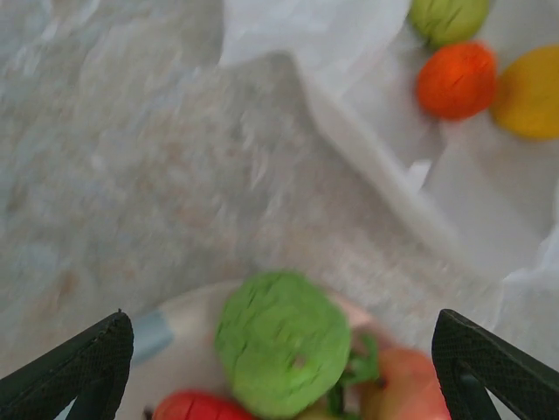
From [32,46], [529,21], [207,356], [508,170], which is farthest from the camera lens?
[529,21]

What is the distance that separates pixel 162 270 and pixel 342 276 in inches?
4.79

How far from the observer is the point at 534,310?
0.882ft

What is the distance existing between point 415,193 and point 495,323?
0.115 metres

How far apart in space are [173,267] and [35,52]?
181mm

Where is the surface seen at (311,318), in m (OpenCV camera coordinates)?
(0.015, 0.050, 0.160)

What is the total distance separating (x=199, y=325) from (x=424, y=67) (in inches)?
10.39

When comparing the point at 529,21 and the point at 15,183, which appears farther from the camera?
the point at 529,21

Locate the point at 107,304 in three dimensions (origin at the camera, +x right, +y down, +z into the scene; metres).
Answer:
(-0.102, 0.056, 0.203)

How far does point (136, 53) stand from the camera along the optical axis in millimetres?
256

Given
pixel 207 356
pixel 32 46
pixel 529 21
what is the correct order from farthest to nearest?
pixel 529 21 > pixel 32 46 > pixel 207 356

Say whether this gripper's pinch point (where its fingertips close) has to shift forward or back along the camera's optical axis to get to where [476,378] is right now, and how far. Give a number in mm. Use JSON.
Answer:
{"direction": "back", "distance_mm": 20}

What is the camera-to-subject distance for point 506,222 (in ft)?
0.938

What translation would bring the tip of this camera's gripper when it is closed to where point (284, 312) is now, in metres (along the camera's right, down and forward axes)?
(0.001, 0.014, 0.063)

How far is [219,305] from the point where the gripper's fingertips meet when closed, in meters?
0.124

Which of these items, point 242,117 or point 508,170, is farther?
point 508,170

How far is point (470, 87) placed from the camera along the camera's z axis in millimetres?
262

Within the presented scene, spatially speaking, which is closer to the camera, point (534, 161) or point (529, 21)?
point (534, 161)

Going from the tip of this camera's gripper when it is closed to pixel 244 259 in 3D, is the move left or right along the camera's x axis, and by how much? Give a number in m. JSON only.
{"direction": "left", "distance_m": 0.024}

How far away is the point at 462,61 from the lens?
26.3 cm

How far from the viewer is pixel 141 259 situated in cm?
21.5

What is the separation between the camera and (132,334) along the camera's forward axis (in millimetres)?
97

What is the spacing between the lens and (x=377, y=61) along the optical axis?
1.005 ft

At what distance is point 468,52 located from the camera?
0.267 metres

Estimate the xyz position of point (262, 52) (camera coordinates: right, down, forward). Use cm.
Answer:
(-1.3, -13.1, 28.3)

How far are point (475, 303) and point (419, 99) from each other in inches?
6.75

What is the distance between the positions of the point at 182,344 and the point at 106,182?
114 millimetres
